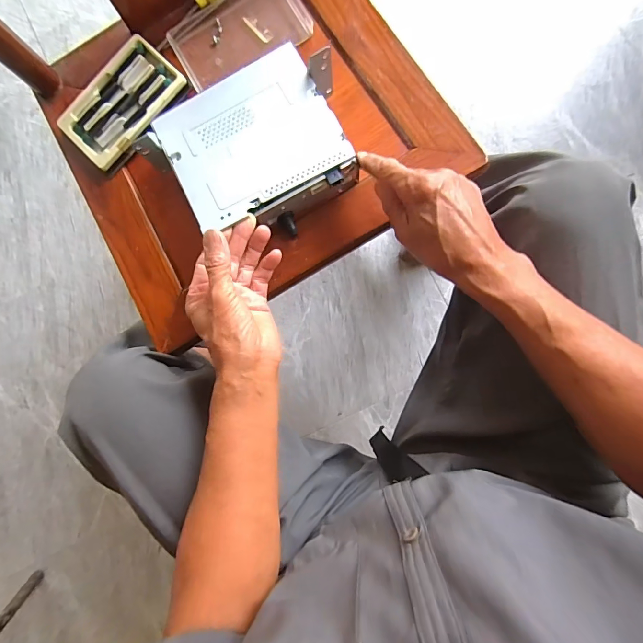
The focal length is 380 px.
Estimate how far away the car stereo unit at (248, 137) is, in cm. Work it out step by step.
Endpoints: (183, 193), (329, 108)
Real size ~ 18.6 cm
Size in pixels = sqrt((329 - 183)**2 + (193 - 108)**2) = 169 px
Depth = focal length * real size / size in pixels = 380 * 18.6 / 169 = 41.8 cm
